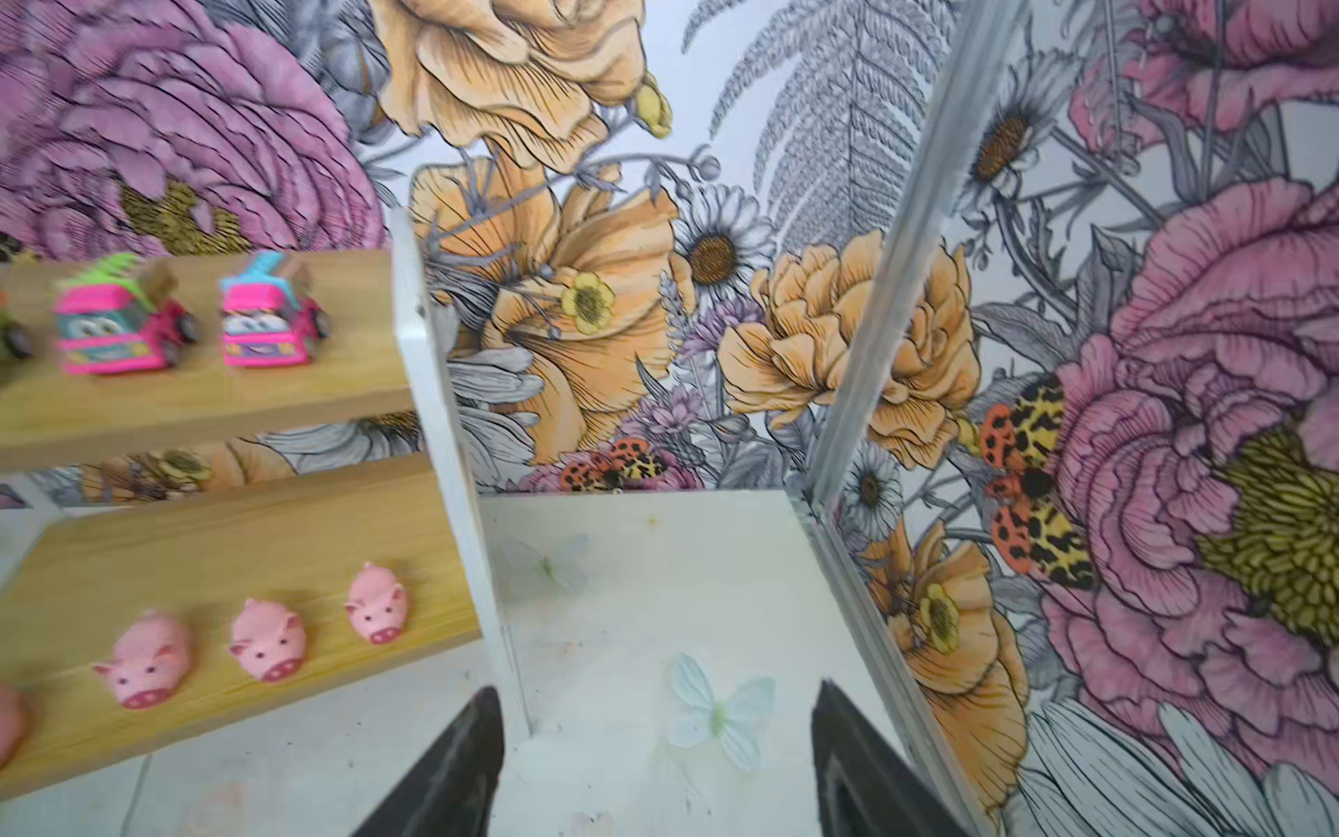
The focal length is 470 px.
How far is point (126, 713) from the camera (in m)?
0.26
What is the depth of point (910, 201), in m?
0.49
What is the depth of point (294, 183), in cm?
43.2
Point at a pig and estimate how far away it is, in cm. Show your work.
Location: (146, 667)
Endpoints: (122, 635), (175, 687)
Apparent span = √((175 − 122)² + (687 − 635)²) = 74 px
True span ≈ 4.1 cm
Depth = focal length × true span / apparent span = 470 × 4.1 / 74 = 26.0 cm
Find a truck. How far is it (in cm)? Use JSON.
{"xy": [123, 323], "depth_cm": 18.3}
